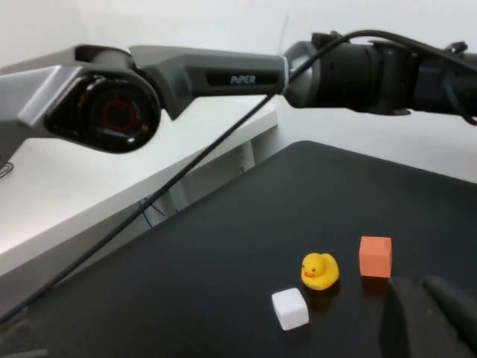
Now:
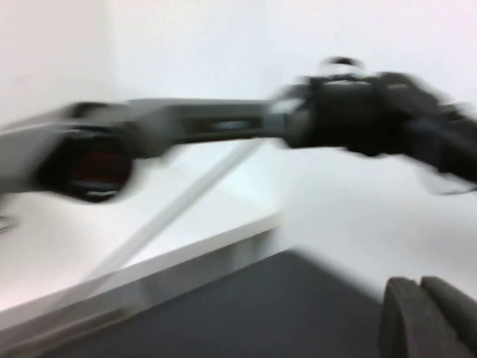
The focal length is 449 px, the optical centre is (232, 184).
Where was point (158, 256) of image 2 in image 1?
[161, 172]
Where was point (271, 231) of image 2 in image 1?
[275, 127]
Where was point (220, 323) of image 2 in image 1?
[231, 221]
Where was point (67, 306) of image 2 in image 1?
[80, 232]
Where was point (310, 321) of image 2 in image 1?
[322, 204]
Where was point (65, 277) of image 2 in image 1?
[71, 206]
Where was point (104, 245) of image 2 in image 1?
[105, 169]
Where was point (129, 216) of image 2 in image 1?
hidden
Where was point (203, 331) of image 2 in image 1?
[215, 231]
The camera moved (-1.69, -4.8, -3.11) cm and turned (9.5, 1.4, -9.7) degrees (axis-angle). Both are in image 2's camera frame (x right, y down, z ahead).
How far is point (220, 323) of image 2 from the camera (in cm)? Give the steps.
Same point in image 1: (231, 221)
Lens distortion: small
Without the rotation = (231, 221) rotated by (-9.5, -1.4, 9.7) degrees = (207, 296)
Disparity in y = 296 - 323 = -27 px
Pixels from centre = 296 - 184 = 112 px
Depth = (focal length * move down - pixels from centre * move ahead) / disparity = (449 * (-4.8) - 112 * (-3.11)) / (-27) = (-2155.2 - (-348.32)) / (-27) = -1806.88 / (-27) = 66.9 cm
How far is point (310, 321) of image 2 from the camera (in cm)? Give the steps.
Same point in image 1: (322, 204)
Lens distortion: small
Without the rotation = (322, 204) rotated by (-9.5, -1.4, 9.7) degrees = (302, 294)
Disparity in y = 294 - 321 = -27 px
Pixels from centre = 294 - 184 = 110 px
Depth = (focal length * move down - pixels from centre * move ahead) / disparity = (449 * (-4.8) - 110 * (-3.11)) / (-27) = (-2155.2 - (-342.1)) / (-27) = -1813.1 / (-27) = 67.2 cm
